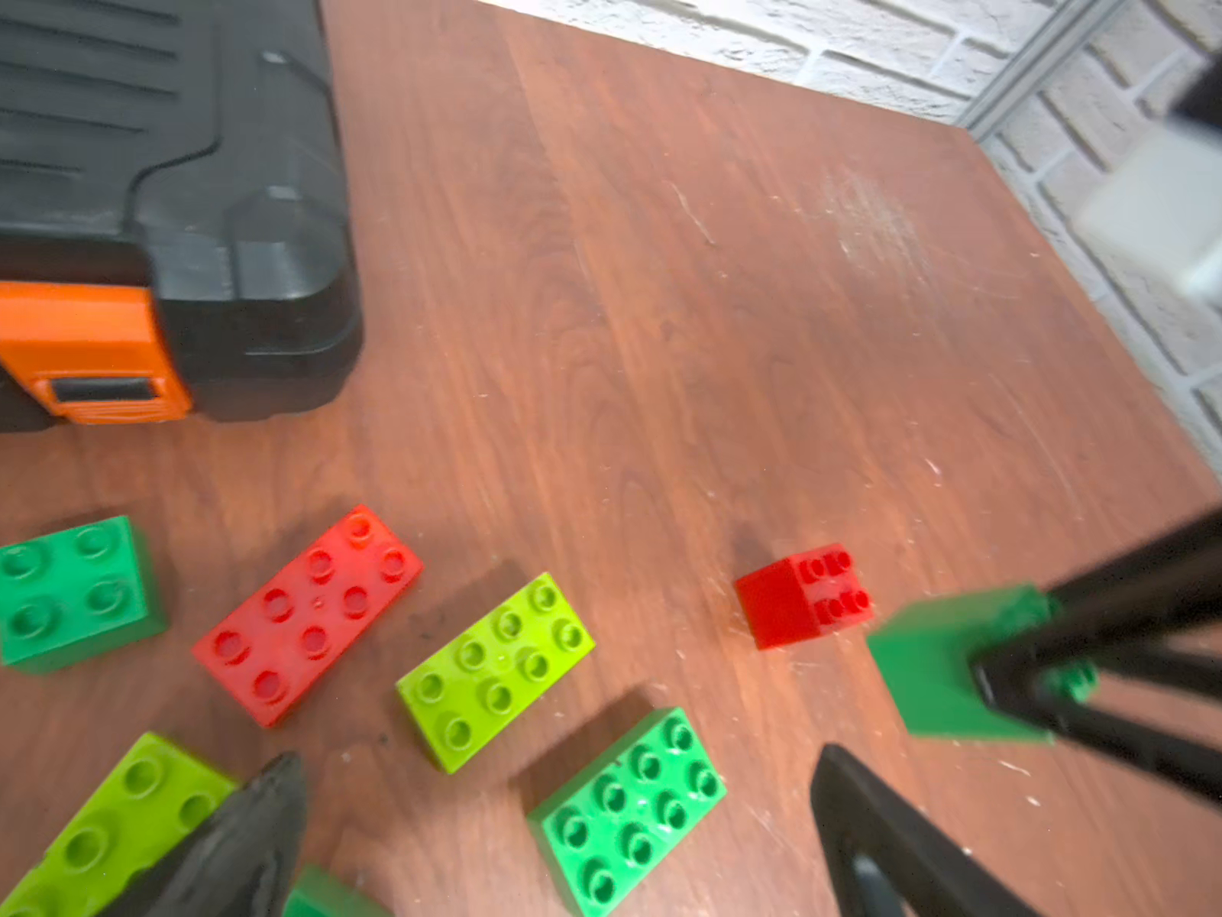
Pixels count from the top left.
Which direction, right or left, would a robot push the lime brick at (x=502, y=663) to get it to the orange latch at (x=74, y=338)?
Left
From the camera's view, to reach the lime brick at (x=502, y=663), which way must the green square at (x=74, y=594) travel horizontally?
Right
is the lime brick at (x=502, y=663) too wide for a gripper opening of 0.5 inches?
Yes
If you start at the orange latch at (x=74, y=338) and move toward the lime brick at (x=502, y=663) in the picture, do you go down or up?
Down
